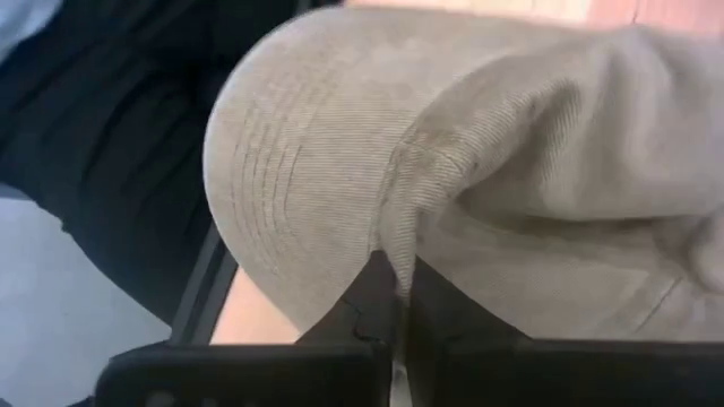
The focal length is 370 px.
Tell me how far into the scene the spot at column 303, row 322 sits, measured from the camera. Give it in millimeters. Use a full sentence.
From the lens, the spot at column 303, row 322 is about 142 millimeters away.

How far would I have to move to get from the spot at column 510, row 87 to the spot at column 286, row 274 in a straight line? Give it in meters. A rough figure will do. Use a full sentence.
As the crow flies, the spot at column 510, row 87 to the spot at column 286, row 274 is 0.10 meters.

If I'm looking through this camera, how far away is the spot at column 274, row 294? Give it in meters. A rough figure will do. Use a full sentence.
The depth of the spot at column 274, row 294 is 0.15 meters.

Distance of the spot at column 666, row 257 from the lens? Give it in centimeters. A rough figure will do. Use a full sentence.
From where the picture was taken, the spot at column 666, row 257 is about 12 centimeters away.

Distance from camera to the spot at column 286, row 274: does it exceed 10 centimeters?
Yes.

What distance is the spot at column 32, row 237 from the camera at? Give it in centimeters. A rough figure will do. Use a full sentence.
Looking through the camera, the spot at column 32, row 237 is about 94 centimeters away.

